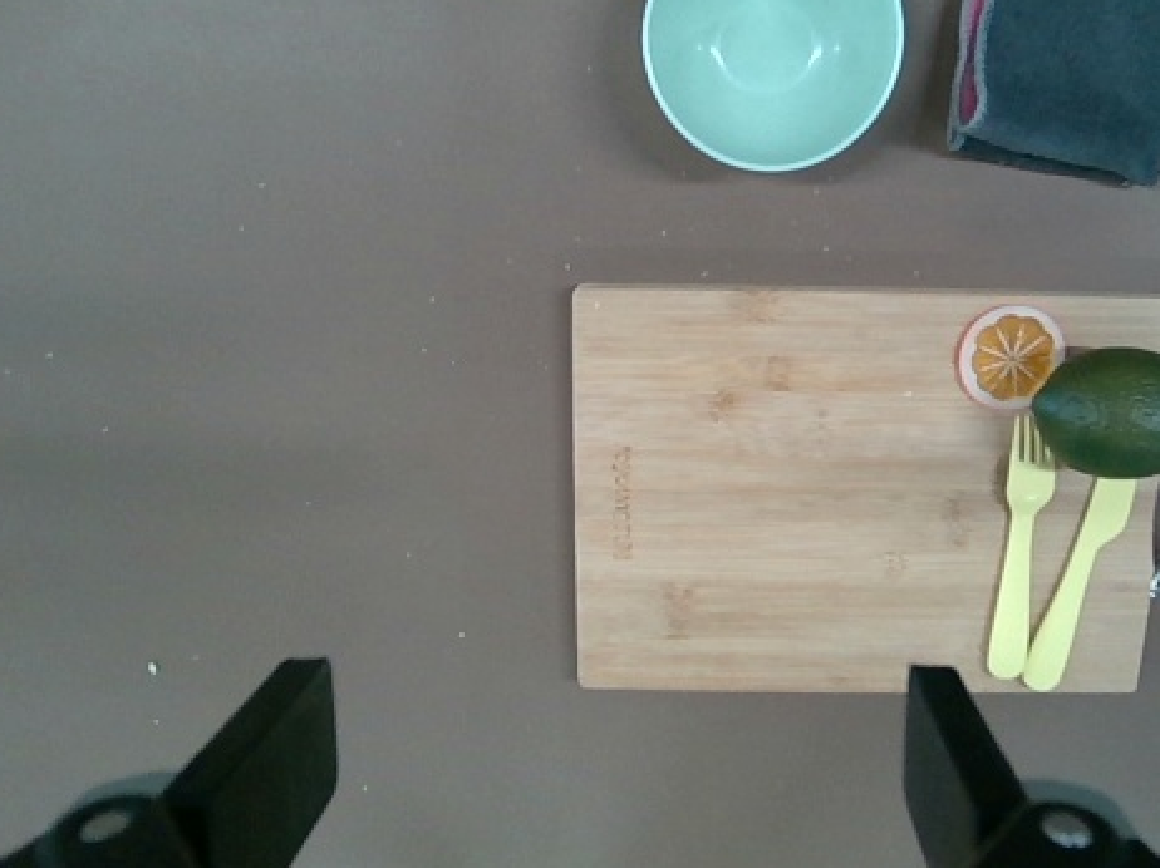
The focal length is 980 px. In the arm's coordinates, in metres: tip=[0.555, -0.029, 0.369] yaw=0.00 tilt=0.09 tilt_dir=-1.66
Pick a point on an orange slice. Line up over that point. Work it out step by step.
Orange slice: at (1008, 349)
Going straight down, the gripper lands at: (671, 309)
Gap right in the picture ≈ 0.178 m
Gap up in the picture ≈ -0.023 m
Picture right, in the arm's axes = (cos(yaw), sin(yaw)) = (cos(0.00), sin(0.00)) = (1.000, 0.000)
Picture up, in the arm's axes = (-sin(yaw), cos(yaw)) = (0.000, 1.000)
Move = gap right × picture right + gap up × picture up = 0.178 × (1.000, 0.000) + (-0.023) × (0.000, 1.000) = (0.178, -0.023) m
New position = tip + move = (0.555, -0.029) + (0.178, -0.023) = (0.733, -0.052) m
Length of the move = √(0.178² + (-0.023)²) = 0.179 m
Lined up already (within 0.02 m)? 0.179 ≥ 0.02, so no
